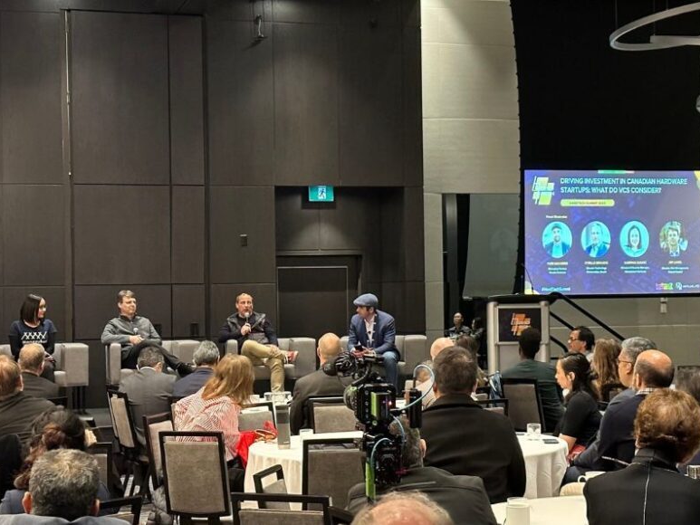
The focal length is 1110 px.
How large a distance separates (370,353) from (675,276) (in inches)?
509

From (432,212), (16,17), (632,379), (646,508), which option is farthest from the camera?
(432,212)

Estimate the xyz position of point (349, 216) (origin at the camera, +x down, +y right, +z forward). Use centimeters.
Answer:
(-62, -1, 1509)

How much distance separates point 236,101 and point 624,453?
949 centimetres

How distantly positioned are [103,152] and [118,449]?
16.7ft

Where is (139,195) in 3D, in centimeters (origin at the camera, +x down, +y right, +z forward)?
(-82, -259, 1360)

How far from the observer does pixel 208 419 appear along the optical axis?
21.3 feet

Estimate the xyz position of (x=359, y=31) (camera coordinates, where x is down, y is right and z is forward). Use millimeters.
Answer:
(-3035, 119, 14507)

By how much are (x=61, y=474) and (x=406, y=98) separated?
464 inches

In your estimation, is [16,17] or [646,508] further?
[16,17]

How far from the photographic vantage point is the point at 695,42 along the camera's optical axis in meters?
11.3

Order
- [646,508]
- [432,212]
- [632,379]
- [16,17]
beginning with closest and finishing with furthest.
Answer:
1. [646,508]
2. [632,379]
3. [16,17]
4. [432,212]

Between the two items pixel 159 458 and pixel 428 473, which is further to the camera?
pixel 159 458

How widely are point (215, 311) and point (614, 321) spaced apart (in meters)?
6.16

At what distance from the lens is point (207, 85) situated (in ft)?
45.6

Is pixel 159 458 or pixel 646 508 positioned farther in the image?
pixel 159 458

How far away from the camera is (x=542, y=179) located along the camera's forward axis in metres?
15.4

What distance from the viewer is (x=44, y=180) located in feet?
43.5

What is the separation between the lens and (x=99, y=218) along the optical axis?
13.4 m

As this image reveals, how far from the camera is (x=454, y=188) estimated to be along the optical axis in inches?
618

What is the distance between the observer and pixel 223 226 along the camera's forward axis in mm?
13949

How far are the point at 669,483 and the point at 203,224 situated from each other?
35.9 ft

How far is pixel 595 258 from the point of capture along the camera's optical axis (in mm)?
15601
